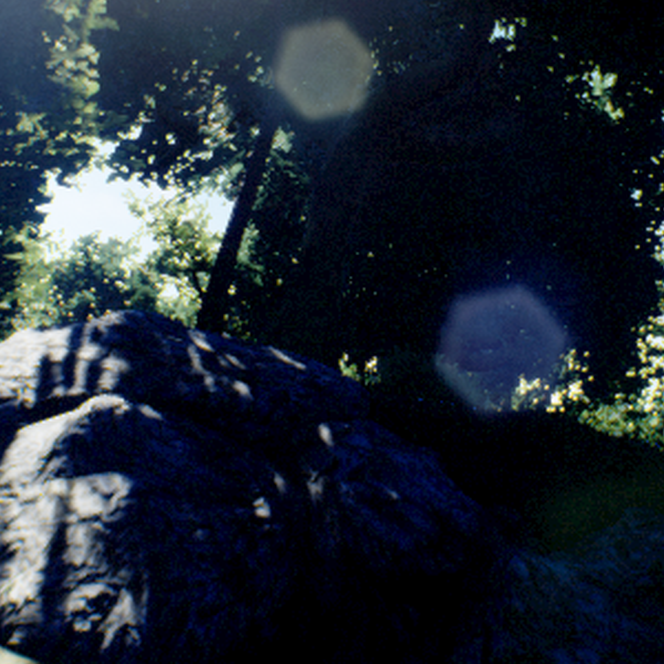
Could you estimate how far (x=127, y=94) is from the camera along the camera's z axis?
85.2ft

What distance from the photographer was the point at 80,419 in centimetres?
734

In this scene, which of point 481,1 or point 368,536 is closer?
point 368,536

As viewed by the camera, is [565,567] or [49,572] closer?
[49,572]

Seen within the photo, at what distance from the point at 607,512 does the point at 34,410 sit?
6.76 m

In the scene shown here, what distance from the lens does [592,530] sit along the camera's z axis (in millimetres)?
8749

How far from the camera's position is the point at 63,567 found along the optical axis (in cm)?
633

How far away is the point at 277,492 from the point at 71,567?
2053mm

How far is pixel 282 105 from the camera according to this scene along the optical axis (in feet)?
70.8

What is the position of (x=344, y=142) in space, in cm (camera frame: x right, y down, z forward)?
(48, -716, 2592)

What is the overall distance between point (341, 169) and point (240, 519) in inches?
796

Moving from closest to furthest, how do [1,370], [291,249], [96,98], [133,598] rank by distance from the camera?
[133,598], [1,370], [96,98], [291,249]

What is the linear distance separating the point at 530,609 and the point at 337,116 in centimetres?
2356

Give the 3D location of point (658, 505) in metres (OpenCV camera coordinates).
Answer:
(4.22, 2.17, 9.34)

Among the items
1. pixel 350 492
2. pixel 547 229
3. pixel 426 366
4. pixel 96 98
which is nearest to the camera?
pixel 350 492

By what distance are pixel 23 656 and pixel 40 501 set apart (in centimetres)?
134

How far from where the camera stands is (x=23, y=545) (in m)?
6.61

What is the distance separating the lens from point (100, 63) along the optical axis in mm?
27561

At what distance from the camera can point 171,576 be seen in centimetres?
652

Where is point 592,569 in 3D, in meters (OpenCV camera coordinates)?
(2.67, 2.34, 7.58)

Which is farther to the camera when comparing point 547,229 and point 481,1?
point 547,229

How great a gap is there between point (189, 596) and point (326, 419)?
308 centimetres

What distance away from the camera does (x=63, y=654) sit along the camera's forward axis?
19.4 feet
